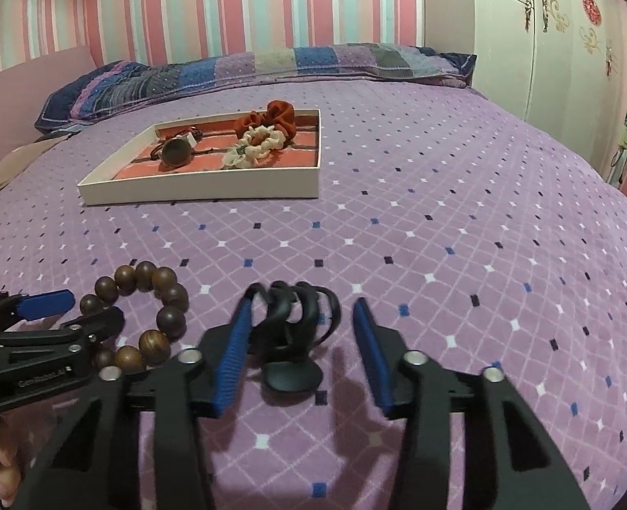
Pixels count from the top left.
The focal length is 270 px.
how far away is the point at (113,204) from the camera in this shot
(Unit: mm)
Answer:
approx. 281 mm
In this photo, does the bed at pixel (454,231) lie less than 400 mm from the point the shot was taken from?
Answer:
yes
closest to cam between the point at (218,156) and the long pillow at pixel (255,66)?
Answer:
the point at (218,156)
What's the distance to the point at (98,322) from the camera position, in mm?
Answer:
approx. 127 mm
Give the depth of the point at (340,468) relative to the camera. (Unit: mm)
Answer:
approx. 98 mm
what is distance between the long pillow at pixel (255,66) and the point at (113,204)
(Unit: mm)
Answer:
approx. 883 mm
